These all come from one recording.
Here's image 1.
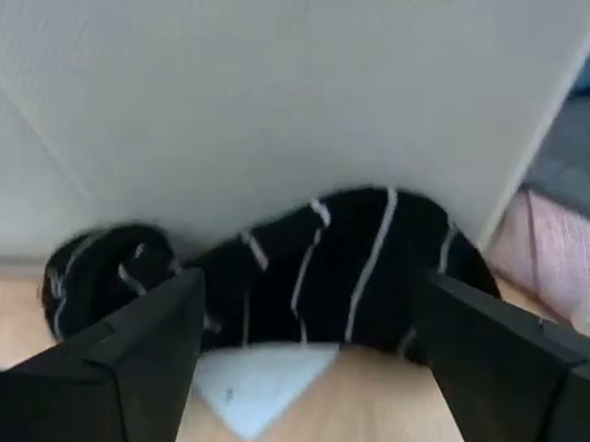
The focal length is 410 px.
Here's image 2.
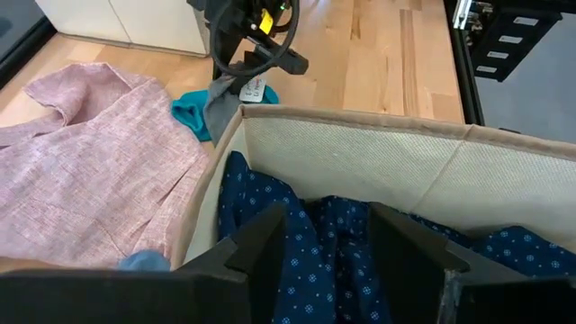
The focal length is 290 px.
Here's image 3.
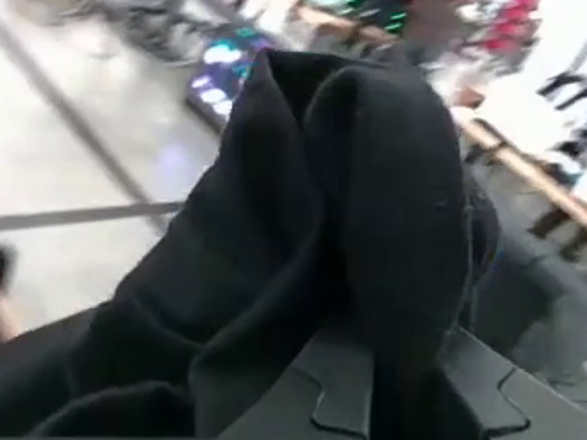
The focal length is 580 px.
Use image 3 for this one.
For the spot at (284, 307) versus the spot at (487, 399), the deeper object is the spot at (284, 307).
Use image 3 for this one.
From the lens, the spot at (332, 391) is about 6.8 cm away.
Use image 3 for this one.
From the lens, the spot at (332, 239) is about 9.9 cm away.
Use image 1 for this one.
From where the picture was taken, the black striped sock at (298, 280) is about 13.4 cm away.
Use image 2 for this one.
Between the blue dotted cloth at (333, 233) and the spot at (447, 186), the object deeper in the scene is the blue dotted cloth at (333, 233).
